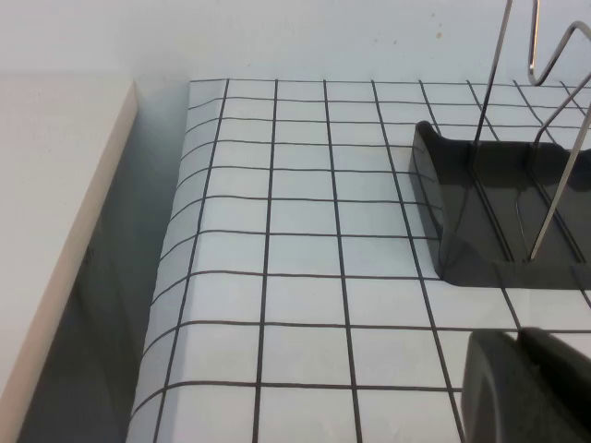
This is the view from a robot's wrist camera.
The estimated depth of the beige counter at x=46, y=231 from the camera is 38.8 centimetres.
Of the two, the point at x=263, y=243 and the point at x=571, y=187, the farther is the point at x=571, y=187.
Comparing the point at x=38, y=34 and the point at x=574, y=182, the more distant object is the point at x=38, y=34.
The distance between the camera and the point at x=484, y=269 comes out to 36.2 centimetres.
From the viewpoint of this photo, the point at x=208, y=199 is 43.5 centimetres away.
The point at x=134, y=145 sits 65.5 centimetres from the camera.
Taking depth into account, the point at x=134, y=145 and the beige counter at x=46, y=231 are 28.5 centimetres apart.
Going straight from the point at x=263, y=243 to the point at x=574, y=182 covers 27.0 centimetres.
